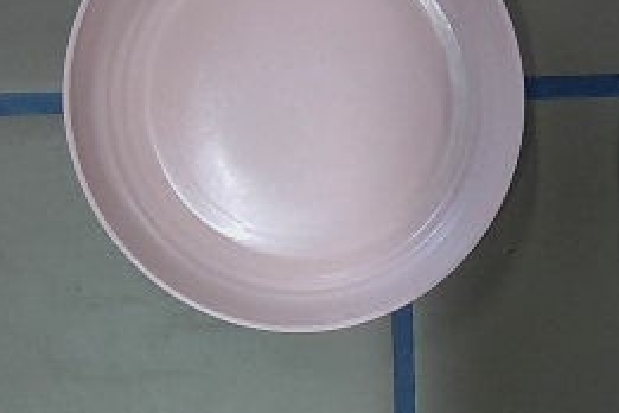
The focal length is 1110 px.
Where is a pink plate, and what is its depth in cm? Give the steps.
Pixel: (292, 67)
Opposite edges: (65, 97), (522, 97)
Size in pixels = 522 - 65 = 457 px
True size ~ 20.4 cm
Distance = focal length * true size / size in pixels = 1110 * 20.4 / 457 = 49.5 cm
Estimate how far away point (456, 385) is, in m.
0.536
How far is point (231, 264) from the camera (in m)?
0.521
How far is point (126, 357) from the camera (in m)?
0.533
